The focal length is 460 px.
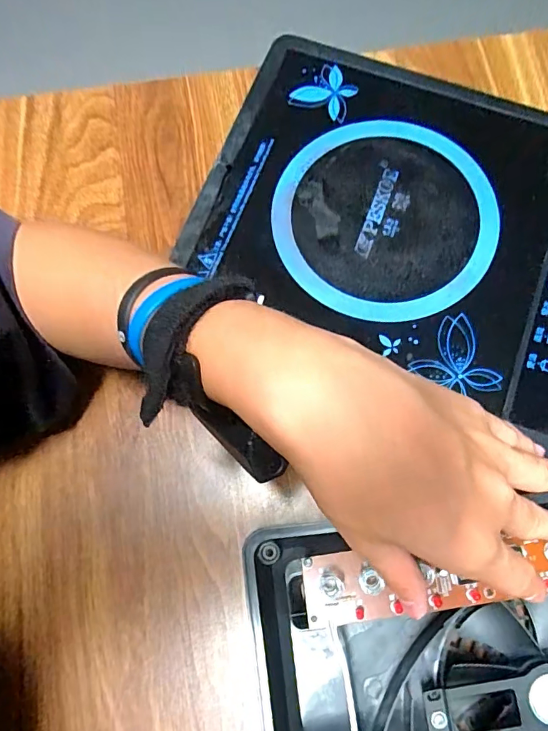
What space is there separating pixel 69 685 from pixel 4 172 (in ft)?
1.313

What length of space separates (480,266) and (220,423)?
9.03 inches

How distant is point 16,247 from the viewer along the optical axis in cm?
27.5

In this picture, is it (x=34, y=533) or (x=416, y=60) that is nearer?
(x=34, y=533)

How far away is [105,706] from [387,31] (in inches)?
26.82

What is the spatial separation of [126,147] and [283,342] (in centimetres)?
31.3

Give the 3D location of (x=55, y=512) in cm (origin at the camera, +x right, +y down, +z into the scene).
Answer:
(-14.8, 10.3, 32.8)

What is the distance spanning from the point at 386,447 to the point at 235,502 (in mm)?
174

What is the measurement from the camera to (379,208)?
14.05 inches

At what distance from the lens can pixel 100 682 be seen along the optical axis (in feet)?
0.933

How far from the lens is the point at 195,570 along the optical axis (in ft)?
0.994

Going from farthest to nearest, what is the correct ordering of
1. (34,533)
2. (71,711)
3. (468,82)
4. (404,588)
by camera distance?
(468,82) > (34,533) > (71,711) > (404,588)

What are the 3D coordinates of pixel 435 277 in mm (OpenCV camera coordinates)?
(121, -63, 336)

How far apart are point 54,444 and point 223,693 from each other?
0.203 m

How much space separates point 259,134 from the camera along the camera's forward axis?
38.9 cm

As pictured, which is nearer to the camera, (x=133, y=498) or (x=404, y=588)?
(x=404, y=588)

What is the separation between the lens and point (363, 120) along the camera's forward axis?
0.386 meters

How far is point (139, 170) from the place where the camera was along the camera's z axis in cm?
41.4

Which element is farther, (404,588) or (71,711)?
(71,711)

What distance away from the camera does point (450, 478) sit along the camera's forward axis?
172 millimetres

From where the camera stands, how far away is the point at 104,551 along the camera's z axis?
0.314 meters

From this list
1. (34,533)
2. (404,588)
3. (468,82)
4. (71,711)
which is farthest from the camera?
(468,82)

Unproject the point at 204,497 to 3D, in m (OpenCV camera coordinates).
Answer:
(-0.047, 0.093, 0.317)
